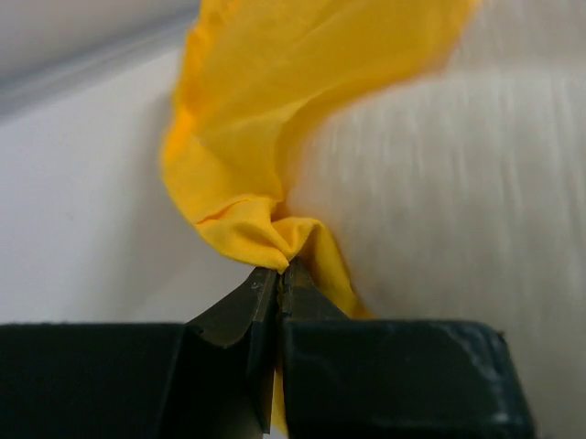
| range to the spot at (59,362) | 0.033 m. |
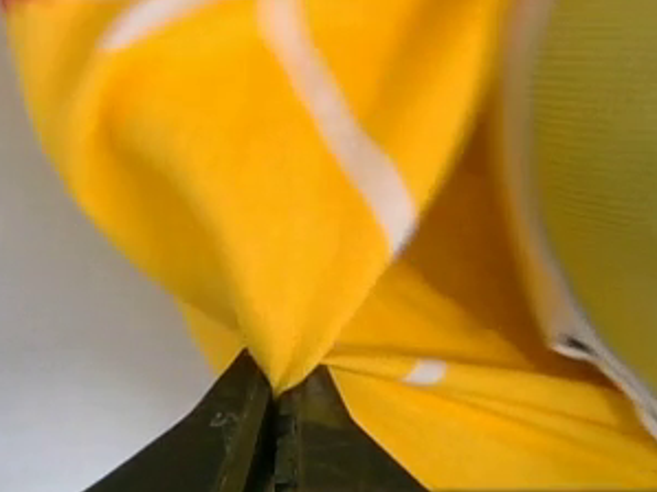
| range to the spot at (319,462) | 0.091 m. |
